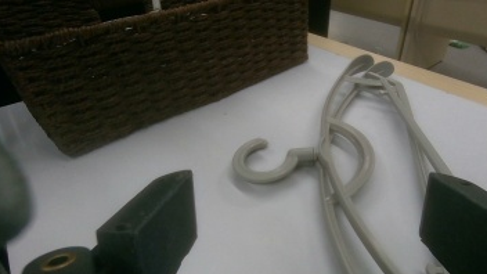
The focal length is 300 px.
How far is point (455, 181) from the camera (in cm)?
8.9
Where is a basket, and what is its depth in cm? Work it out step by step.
Position in the image: (161, 62)
Edge pixels: (10, 78), (267, 78)
Apparent span = 267 − 10 = 257 px
Real span ≈ 29.3 cm
Depth = focal length × real span ÷ apparent span = 300 × 29.3 ÷ 257 = 34.2 cm
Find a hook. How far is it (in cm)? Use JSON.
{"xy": [264, 162], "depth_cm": 31.0}
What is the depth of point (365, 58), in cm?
42.9
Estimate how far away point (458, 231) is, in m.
0.083
